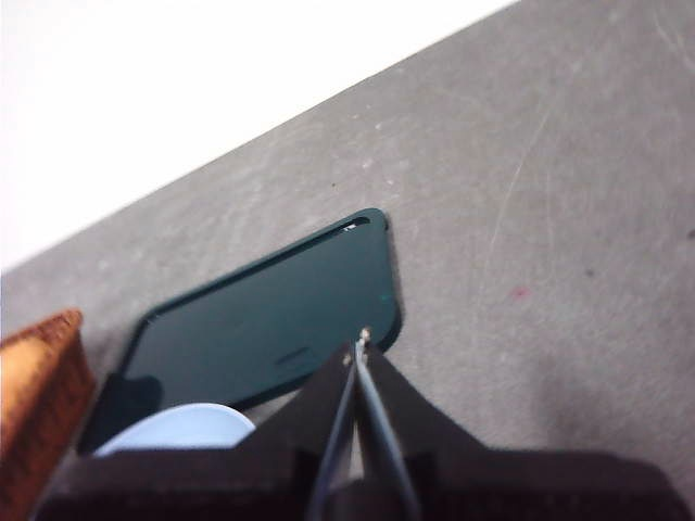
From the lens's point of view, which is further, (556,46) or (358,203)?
(556,46)

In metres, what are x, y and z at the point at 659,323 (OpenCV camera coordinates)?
(0.139, 0.030, 0.225)

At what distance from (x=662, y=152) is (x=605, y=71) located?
5.42 inches

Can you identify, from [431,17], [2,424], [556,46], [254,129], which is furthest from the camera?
[254,129]

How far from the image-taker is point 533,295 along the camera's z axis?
0.895 feet

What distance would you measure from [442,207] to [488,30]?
0.36 m

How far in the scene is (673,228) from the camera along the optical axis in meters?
0.26

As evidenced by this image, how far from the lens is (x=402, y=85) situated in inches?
24.56

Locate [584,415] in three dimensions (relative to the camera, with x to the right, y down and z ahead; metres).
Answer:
(0.099, 0.067, 0.212)

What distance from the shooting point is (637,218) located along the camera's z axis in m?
0.28

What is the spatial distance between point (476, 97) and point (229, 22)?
0.38 metres

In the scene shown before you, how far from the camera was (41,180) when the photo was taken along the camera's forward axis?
81.8cm

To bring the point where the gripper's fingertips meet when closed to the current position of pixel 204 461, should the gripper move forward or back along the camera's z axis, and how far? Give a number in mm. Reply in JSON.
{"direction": "back", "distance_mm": 67}

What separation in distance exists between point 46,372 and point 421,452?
1.236 ft

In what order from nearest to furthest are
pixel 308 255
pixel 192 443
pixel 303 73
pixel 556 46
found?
pixel 192 443
pixel 308 255
pixel 556 46
pixel 303 73

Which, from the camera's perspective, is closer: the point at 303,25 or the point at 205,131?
the point at 303,25

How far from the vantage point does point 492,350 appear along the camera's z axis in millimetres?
260

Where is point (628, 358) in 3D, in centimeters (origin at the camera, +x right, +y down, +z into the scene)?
(12.2, 4.5, 22.1)

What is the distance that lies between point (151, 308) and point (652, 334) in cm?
41.5

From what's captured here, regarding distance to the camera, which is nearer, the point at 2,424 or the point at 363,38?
the point at 2,424

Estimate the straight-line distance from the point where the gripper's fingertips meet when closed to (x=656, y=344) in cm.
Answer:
16.4

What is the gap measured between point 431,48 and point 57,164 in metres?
0.62

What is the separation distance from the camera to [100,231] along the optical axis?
806 mm

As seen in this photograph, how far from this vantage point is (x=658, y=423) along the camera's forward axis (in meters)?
0.20

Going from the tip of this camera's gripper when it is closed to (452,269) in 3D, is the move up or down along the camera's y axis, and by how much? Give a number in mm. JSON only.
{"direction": "up", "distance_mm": 23}

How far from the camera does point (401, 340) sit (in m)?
0.30

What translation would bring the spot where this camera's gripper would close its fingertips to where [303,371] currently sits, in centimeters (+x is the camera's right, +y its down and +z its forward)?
(-3.4, 4.2, 18.5)
